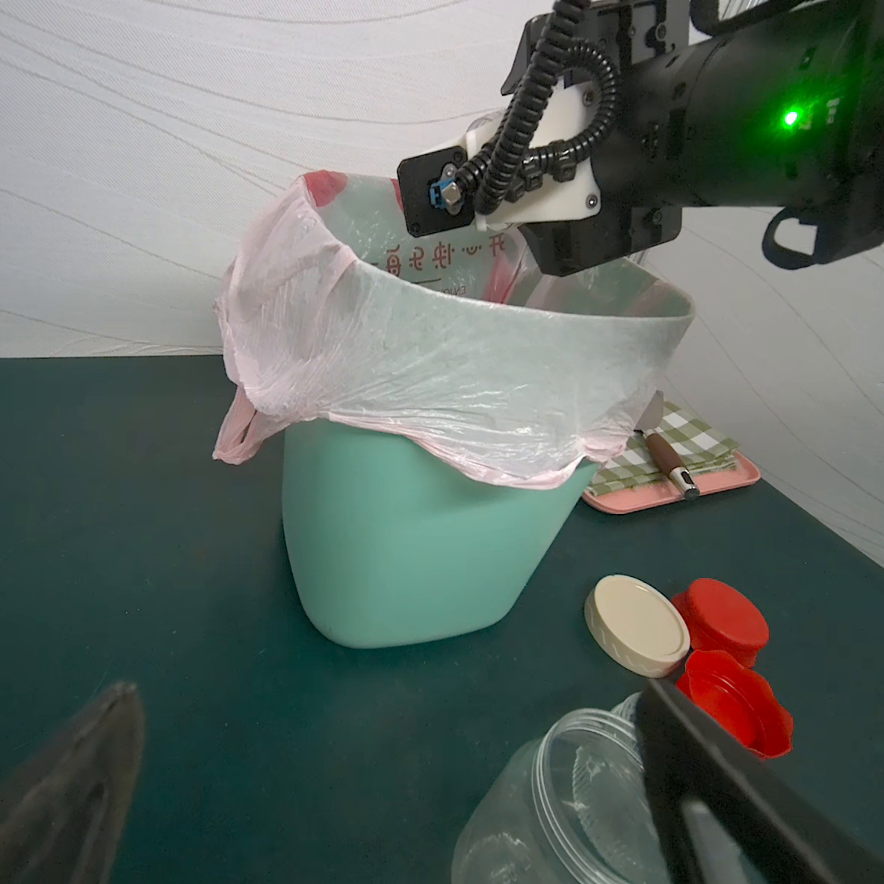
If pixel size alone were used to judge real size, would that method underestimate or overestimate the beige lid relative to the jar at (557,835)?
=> underestimate
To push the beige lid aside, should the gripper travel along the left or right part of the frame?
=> right
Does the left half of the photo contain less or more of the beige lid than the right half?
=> less
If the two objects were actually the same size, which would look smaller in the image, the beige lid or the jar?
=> the beige lid
